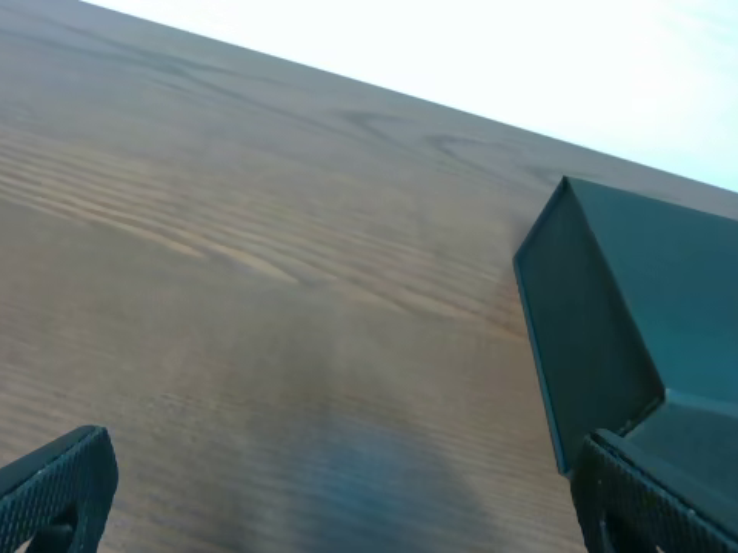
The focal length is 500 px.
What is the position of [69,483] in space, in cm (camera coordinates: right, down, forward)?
(-4.9, 3.4, 7.9)

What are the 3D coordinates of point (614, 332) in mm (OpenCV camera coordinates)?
(123, 28, 259)

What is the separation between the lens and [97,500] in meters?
0.089

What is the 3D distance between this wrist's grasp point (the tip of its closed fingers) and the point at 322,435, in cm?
16.4

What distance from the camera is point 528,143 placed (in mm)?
577

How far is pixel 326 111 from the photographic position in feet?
1.662

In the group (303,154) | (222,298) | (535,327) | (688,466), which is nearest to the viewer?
(688,466)

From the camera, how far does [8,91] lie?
38.9 cm

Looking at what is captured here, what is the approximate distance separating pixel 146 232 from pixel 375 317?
0.159 metres

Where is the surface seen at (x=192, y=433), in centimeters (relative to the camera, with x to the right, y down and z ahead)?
(-8.4, 7.5, 23.3)

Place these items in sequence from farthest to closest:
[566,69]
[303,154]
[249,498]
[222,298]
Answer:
[566,69]
[303,154]
[222,298]
[249,498]

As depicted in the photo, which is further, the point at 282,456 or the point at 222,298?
the point at 222,298

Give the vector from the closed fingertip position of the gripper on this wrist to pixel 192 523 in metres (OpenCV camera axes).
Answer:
(-0.068, 0.071, 0.111)

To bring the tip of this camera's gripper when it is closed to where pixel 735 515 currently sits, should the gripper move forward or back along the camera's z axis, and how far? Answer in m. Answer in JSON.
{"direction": "back", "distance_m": 0.030}

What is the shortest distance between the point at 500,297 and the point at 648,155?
39.2 cm

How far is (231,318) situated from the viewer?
288 millimetres

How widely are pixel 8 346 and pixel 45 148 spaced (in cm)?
18.1

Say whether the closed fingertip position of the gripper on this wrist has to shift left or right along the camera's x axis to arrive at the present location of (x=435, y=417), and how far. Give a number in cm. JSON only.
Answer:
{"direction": "right", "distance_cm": 4.3}

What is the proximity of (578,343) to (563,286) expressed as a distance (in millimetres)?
47

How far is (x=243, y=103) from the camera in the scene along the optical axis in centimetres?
47.5

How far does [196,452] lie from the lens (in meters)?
0.228

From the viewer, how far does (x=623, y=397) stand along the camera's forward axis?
239 mm

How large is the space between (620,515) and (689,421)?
0.172 meters

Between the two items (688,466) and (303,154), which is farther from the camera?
(303,154)

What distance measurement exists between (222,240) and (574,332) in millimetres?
228

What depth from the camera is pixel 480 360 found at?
0.319m
